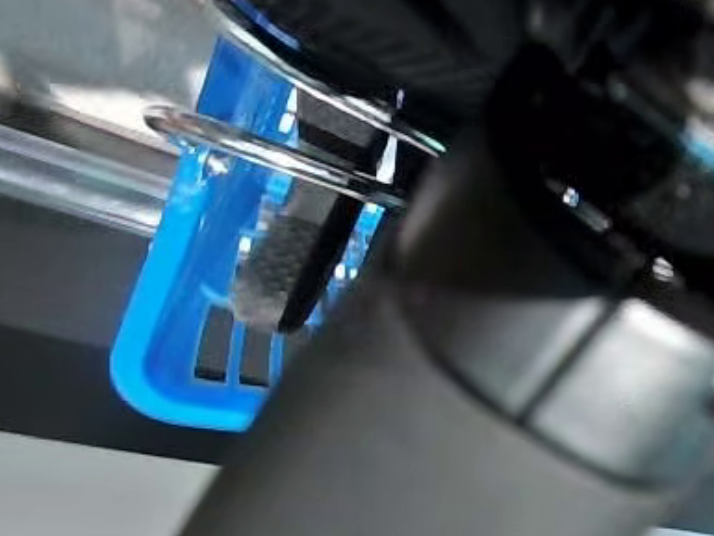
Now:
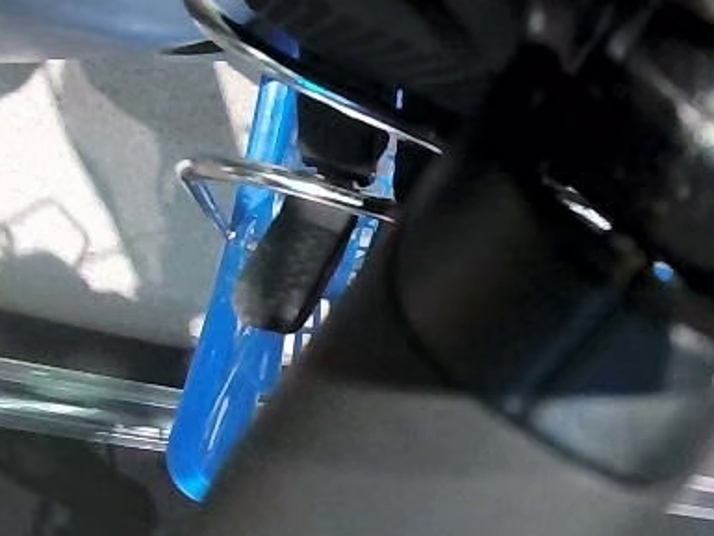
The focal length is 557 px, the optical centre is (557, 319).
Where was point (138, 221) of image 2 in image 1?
[145, 7]
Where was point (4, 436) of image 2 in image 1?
[8, 205]
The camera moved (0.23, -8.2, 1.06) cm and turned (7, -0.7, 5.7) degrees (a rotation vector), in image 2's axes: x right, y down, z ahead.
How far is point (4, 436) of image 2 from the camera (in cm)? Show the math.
Same point in image 1: (8, 205)
Lens distortion: small
Without the rotation = (8, 205) rotated by (-7, 0.7, -5.7) degrees = (22, 328)
Parallax in y = 328 - 436 = -108 px
Pixels from centre = 328 - 319 = 9 px
Depth = (focal length * move down - pixels from centre * move ahead) / parallax = (557 * (-8.2) - 9 * 1.06) / (-108) = (-4567.4 - 9.54) / (-108) = -4576.94 / (-108) = 42.4 cm
